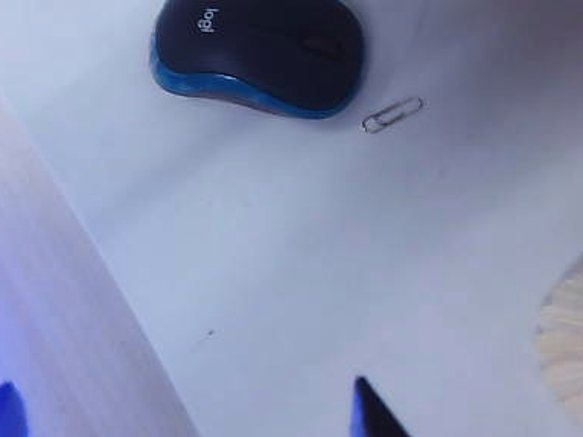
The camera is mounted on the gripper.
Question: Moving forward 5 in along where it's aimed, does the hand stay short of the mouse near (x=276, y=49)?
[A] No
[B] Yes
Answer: [B]

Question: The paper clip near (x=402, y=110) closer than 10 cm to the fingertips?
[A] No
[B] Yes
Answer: [A]

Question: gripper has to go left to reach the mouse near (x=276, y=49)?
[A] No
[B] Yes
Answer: [A]

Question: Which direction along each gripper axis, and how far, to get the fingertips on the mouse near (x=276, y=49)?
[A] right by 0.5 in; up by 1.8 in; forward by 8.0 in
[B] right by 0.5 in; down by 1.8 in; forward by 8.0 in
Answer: [B]

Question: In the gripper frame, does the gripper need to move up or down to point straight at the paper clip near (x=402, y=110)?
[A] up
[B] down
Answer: [B]

